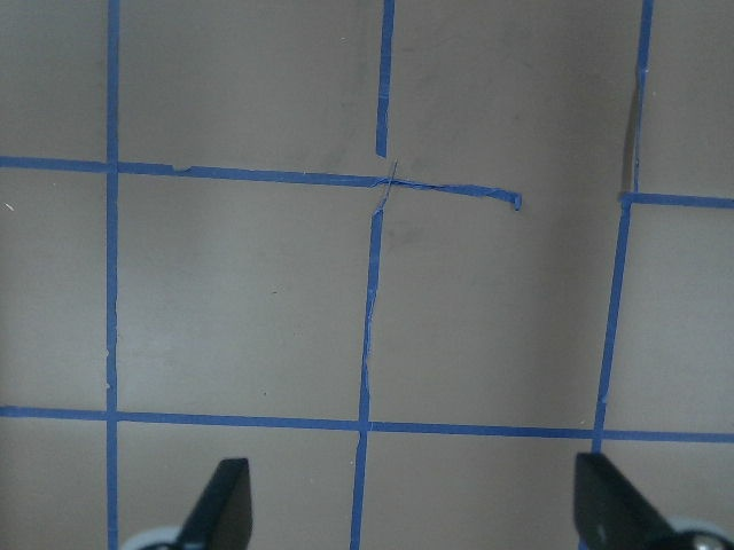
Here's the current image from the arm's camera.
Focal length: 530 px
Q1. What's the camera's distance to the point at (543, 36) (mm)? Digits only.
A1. 481

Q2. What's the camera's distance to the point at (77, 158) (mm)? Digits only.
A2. 482

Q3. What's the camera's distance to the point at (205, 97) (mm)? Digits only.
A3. 479

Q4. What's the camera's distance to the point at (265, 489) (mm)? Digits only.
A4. 533

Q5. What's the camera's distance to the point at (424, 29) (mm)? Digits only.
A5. 477

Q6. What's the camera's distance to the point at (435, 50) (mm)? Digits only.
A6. 480

